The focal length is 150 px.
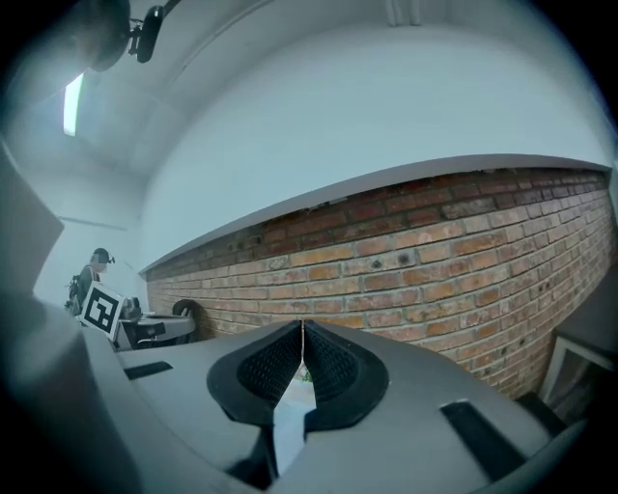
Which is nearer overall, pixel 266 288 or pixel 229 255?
pixel 266 288

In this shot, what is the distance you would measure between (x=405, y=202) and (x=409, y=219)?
0.195 ft

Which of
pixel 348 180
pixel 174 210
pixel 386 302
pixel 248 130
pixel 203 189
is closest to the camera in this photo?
pixel 348 180

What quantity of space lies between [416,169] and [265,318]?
0.748 meters

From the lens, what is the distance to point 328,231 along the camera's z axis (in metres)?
0.504

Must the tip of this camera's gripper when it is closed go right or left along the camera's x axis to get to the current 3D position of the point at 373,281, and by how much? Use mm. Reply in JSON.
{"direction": "right", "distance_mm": 213}

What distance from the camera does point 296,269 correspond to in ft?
1.773

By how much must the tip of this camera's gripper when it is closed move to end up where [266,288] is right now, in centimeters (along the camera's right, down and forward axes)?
(-16.9, 11.3, 48.2)

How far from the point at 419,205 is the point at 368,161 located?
22.6cm

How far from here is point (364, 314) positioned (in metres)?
0.430

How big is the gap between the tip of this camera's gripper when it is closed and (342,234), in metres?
0.409

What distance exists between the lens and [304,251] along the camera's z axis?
0.534 m

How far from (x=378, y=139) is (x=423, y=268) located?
39.7 centimetres

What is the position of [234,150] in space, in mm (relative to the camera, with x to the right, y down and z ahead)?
(-340, -451, 558)

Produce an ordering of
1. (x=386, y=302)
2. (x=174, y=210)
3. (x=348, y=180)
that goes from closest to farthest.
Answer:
(x=348, y=180), (x=386, y=302), (x=174, y=210)

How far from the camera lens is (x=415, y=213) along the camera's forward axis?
1.290 ft

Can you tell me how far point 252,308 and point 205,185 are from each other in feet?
2.141

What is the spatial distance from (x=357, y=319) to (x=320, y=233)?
0.319m

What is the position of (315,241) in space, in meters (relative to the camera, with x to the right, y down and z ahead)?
(0.026, -0.024, 0.521)

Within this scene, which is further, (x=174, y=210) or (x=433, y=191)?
(x=174, y=210)

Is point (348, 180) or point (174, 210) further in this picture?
point (174, 210)

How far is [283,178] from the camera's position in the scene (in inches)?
16.85

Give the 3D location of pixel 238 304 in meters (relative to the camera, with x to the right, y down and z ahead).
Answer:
(-0.333, 0.270, 0.642)

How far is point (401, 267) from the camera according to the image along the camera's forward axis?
1.318ft

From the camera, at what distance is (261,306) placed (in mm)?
590

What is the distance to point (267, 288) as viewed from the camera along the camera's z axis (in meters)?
0.583

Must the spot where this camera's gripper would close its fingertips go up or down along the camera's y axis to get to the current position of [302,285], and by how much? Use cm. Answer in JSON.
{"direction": "down", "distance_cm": 8.1}
